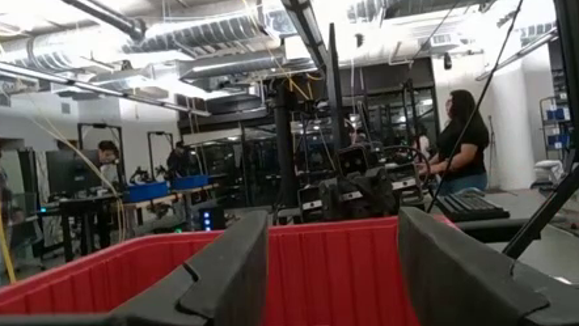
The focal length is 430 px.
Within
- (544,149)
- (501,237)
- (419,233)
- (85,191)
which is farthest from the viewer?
(544,149)

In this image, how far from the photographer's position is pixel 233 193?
5.812 meters

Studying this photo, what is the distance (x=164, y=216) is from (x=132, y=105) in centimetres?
166.4

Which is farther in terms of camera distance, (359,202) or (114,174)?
(114,174)

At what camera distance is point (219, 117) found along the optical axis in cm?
590.5

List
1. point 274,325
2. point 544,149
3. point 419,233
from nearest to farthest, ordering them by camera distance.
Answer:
point 419,233 → point 274,325 → point 544,149

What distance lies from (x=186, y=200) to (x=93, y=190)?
1315mm

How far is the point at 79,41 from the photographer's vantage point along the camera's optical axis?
4.632 metres

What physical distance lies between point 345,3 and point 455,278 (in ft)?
15.069

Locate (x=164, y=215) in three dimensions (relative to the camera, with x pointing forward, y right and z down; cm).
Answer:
(536.4, -157.4, 65.8)

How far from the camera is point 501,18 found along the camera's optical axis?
16.583 ft

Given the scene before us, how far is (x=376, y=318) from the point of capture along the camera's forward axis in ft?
1.771

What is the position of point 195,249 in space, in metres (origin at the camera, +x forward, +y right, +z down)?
(0.559, -0.122, 0.113)

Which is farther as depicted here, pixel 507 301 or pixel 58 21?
pixel 58 21

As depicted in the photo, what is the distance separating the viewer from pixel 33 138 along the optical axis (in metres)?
5.438

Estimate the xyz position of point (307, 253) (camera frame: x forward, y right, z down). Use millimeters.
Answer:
(563, 23, 119)

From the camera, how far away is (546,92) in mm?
5511

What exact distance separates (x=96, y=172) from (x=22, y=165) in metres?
1.398

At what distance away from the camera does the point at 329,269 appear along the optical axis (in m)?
0.556

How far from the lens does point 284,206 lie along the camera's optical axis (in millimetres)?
1377

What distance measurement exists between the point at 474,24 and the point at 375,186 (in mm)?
5406

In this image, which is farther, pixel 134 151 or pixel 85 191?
pixel 134 151

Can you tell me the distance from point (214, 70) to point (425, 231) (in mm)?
5713
